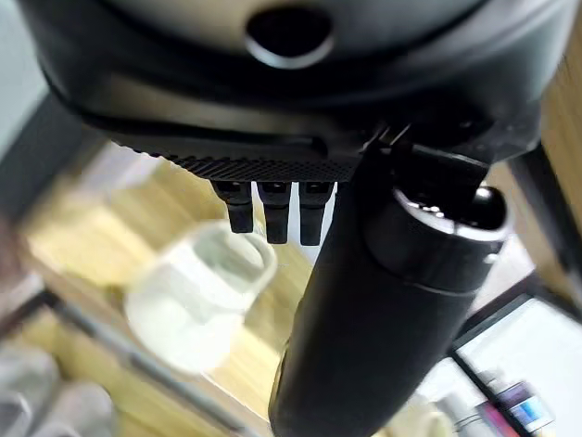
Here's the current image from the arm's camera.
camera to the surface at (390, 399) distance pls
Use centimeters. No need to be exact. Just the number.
8

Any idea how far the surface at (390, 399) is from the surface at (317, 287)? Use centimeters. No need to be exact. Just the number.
4

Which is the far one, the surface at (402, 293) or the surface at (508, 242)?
surface at (508, 242)

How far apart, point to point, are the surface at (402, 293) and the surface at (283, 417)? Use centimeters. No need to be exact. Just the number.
7

